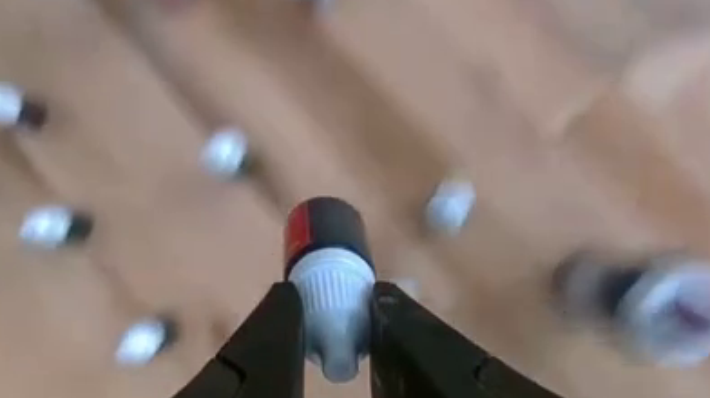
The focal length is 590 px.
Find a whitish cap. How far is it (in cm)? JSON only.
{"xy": [332, 275], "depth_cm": 10.7}
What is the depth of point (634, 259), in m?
0.275
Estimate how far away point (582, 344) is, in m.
0.278
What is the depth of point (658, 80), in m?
0.275
